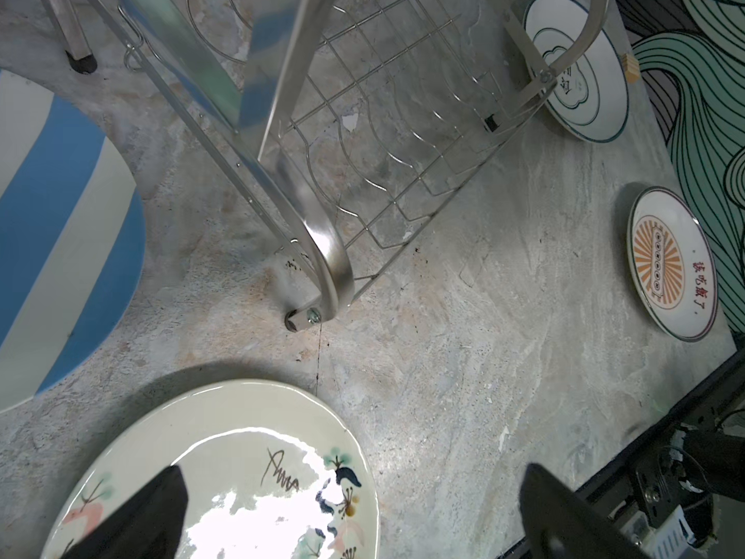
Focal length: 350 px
Q1. I want to know the distance between the gripper fingertips and the cream plate at (229, 445).
(A) 0.296 metres
(B) 0.173 metres
(C) 0.101 metres
(D) 0.507 metres
A1. B

